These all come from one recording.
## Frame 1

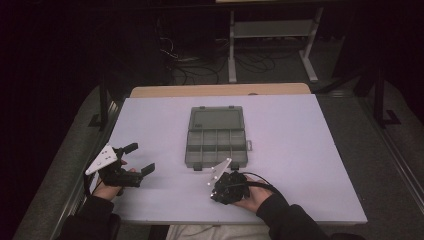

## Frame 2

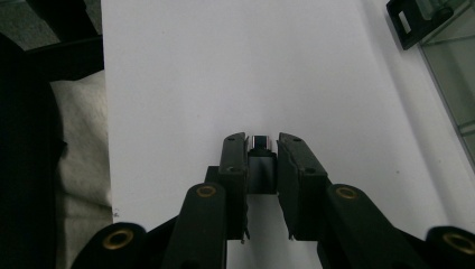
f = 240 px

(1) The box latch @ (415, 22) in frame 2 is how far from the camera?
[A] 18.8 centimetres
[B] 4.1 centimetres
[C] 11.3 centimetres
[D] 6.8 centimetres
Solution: C
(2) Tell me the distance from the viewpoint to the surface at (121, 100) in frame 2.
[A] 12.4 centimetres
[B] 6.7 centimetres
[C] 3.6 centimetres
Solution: A
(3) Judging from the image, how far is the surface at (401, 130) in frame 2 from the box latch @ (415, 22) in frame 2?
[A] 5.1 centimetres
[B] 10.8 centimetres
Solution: A
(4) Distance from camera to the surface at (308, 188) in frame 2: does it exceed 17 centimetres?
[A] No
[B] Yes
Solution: A
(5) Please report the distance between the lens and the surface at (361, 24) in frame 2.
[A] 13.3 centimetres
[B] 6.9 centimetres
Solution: A
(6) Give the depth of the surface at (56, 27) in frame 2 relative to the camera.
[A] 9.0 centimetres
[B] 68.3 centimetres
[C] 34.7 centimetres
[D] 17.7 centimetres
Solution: C
